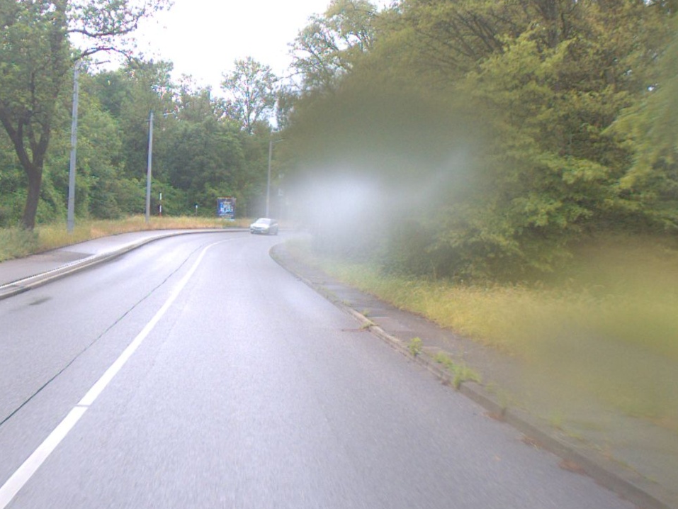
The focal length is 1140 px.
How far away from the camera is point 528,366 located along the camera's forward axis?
46.9 feet

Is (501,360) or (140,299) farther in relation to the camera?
(140,299)

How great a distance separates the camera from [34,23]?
155 ft

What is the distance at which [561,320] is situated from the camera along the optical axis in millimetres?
14346

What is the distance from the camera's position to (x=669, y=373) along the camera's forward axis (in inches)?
429

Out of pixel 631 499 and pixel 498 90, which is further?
pixel 498 90

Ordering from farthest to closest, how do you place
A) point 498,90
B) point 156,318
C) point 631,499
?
point 498,90
point 156,318
point 631,499

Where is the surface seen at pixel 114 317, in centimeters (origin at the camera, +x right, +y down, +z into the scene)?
(-414, 111, 2086)

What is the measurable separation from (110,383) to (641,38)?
684 inches

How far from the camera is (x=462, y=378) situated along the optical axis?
12.8 m

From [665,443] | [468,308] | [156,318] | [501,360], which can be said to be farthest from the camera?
[156,318]

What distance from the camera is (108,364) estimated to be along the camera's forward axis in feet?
45.6

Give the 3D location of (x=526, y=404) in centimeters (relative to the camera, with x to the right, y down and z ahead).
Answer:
(174, 133, 1085)

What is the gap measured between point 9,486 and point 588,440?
4.42m

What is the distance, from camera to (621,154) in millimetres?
29798

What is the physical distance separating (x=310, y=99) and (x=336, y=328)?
42.5 m

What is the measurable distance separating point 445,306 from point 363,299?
6602 millimetres

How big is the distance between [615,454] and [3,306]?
1681 cm

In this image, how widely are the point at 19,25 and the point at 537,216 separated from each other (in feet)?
101

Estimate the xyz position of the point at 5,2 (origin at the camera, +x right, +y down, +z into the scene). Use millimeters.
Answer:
(-12892, -9280, 43426)

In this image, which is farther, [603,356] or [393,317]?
[393,317]

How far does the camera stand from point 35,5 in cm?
4671

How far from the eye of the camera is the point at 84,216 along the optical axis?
73414mm
